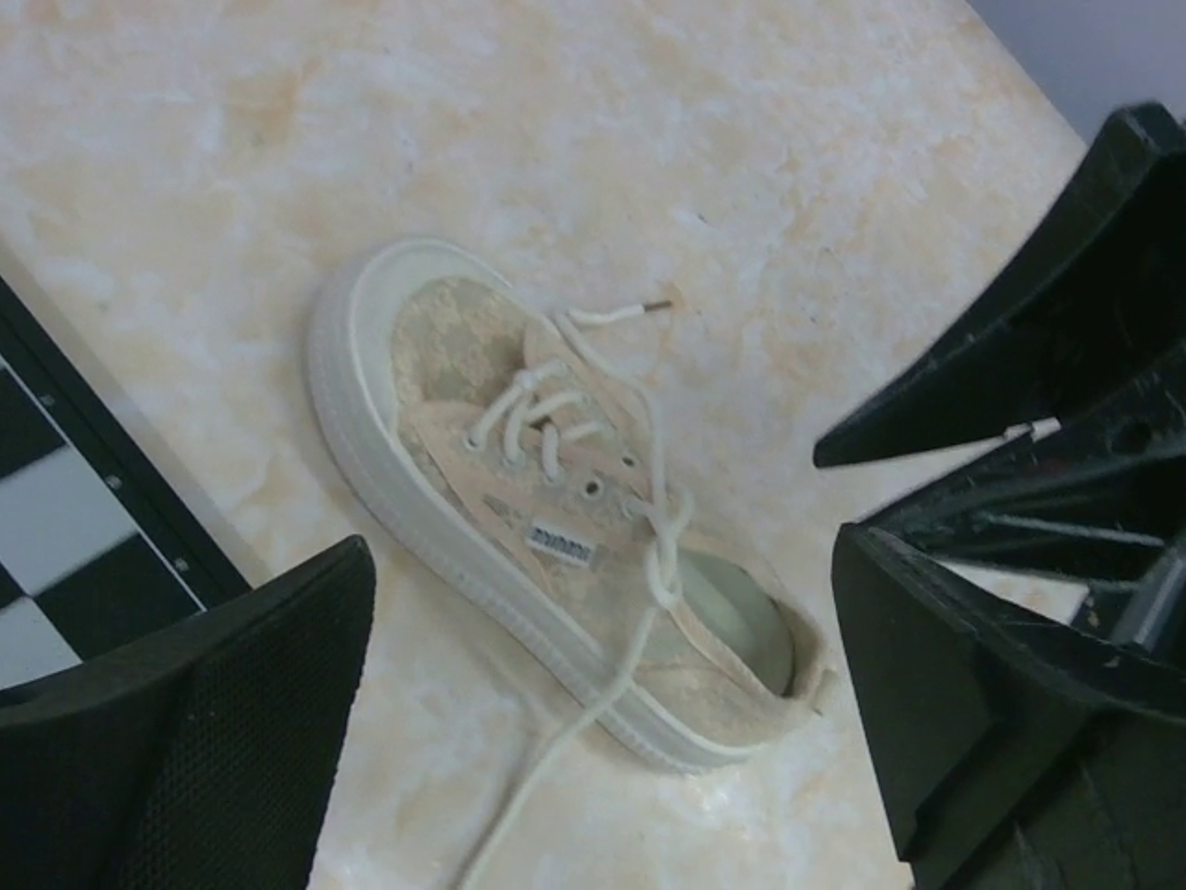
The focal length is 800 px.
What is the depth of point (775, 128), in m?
0.488
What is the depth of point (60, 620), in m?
0.246
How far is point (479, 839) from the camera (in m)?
0.291
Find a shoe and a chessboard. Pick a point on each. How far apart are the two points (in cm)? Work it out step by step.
Shoe: pixel (488, 427), depth ≈ 28.7 cm
Chessboard: pixel (13, 547), depth ≈ 24.7 cm
Difference in the image plane ≈ 14.7 cm
Depth difference = 28.7 - 24.7 = 4.0 cm
Total distance = √(difference in the image plane² + depth difference²) = √(14.7² + 4.0²) = 15.2 cm
